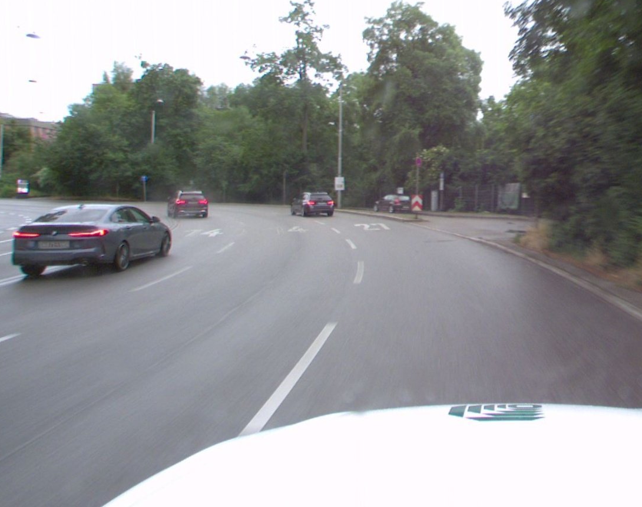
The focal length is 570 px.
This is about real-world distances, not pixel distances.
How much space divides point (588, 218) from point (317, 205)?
2457 centimetres

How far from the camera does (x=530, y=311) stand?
6.80 m

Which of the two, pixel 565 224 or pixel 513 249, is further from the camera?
pixel 513 249

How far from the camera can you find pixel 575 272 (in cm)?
911

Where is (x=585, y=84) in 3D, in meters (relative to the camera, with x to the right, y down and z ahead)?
(5.98, -3.79, 11.82)

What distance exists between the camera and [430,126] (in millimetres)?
53700

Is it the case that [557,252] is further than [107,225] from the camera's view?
No

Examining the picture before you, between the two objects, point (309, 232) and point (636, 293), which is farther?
point (309, 232)

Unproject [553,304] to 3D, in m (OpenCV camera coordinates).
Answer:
(3.00, 0.70, 7.04)

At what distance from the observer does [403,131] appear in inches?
1842

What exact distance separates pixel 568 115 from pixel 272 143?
60566mm

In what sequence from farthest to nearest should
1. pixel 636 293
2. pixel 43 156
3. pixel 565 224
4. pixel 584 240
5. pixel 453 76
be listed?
1. pixel 43 156
2. pixel 453 76
3. pixel 565 224
4. pixel 584 240
5. pixel 636 293

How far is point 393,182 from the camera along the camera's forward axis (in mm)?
49757

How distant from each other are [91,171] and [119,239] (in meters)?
71.9

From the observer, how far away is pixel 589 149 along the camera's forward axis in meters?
10.4

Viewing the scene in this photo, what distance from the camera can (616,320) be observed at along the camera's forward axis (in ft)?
19.7

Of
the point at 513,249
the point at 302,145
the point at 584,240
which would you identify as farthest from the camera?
the point at 302,145

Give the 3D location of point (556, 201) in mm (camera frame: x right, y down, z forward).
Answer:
(5337, -1100, 12226)

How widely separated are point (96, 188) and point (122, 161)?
15.7 feet

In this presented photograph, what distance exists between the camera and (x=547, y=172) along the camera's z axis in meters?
12.1

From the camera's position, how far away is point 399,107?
48.5 metres

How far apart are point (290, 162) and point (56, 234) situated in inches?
2077

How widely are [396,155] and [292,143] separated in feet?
90.2
